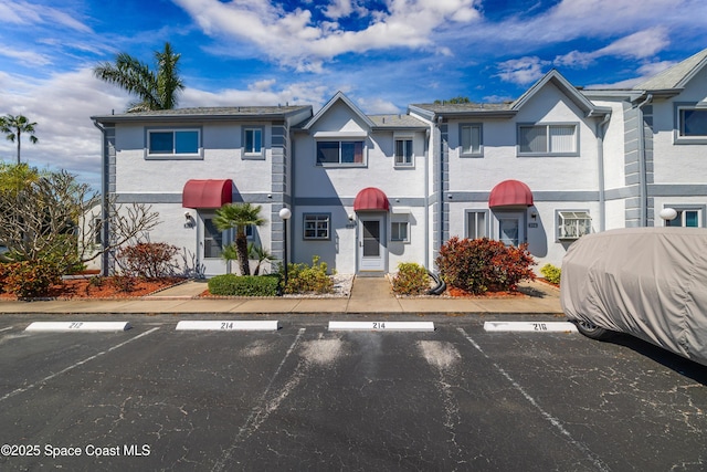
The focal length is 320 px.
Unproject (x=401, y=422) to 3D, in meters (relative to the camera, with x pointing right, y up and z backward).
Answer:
(0.55, -2.15, -3.65)

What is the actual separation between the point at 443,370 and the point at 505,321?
3.54 meters

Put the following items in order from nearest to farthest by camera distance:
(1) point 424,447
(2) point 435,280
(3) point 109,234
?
(1) point 424,447, (2) point 435,280, (3) point 109,234

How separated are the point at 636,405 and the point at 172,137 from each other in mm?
15769

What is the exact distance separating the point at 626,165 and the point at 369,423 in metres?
13.9

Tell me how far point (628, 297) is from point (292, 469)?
5434 millimetres

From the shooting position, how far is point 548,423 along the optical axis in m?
3.60

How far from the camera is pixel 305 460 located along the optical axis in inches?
120

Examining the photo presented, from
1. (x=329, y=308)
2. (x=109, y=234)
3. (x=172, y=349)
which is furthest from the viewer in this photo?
(x=109, y=234)

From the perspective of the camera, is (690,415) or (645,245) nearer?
(690,415)

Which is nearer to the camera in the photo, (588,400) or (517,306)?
(588,400)

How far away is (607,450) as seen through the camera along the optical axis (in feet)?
10.4

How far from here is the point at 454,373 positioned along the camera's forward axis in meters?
4.92

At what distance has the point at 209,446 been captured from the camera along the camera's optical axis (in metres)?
3.28

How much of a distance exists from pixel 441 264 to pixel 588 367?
19.2ft

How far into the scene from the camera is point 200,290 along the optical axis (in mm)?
11023

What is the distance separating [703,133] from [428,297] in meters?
12.1

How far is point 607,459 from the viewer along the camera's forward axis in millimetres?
3037

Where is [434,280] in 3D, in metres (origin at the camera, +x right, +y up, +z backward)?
(2.82, -1.53, -11.02)

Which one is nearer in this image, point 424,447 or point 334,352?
point 424,447

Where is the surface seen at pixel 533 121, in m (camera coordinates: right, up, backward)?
(7.39, 4.73, -13.06)

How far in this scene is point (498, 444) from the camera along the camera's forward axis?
3.26 m

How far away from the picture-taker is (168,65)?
72.1ft
